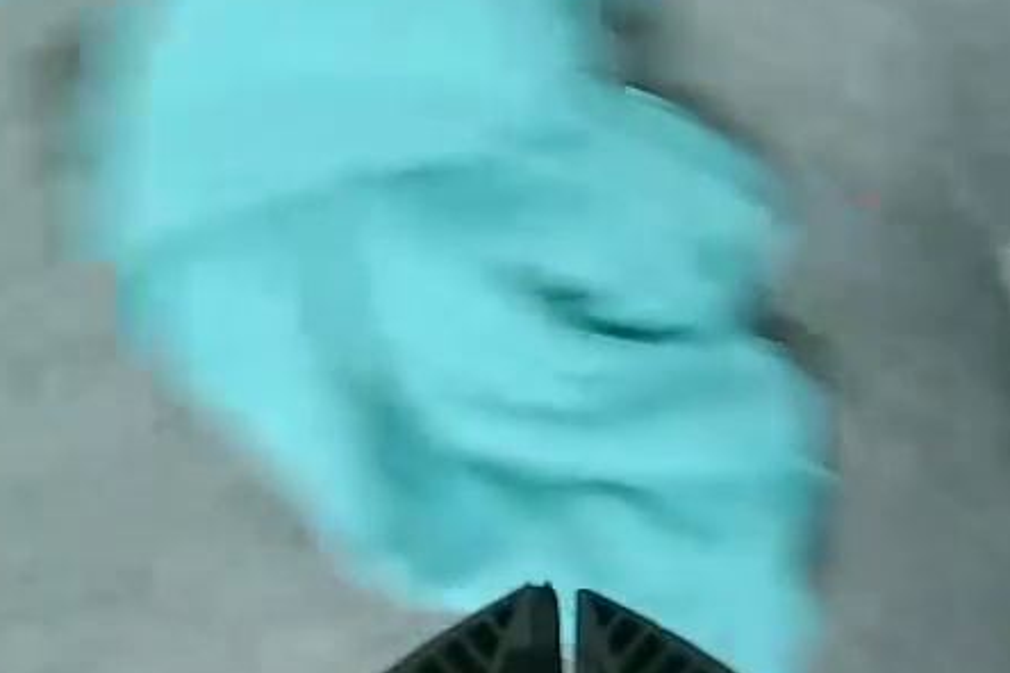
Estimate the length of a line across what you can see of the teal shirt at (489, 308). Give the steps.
True span ≈ 14.7 cm
Edge pixels: (267, 468), (729, 136)
Apparent span = √((729 - 267)² + (468 - 136)²) = 569 px
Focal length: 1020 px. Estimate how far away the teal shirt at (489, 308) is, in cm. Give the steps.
Distance = focal length · true span / apparent span = 1020 · 14.7 / 569 = 26.4 cm
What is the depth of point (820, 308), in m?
0.285
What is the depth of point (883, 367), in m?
0.283
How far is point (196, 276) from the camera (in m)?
0.253
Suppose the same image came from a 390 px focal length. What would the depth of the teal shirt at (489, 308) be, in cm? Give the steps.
Distance = focal length · true span / apparent span = 390 · 14.7 / 569 = 10.1 cm
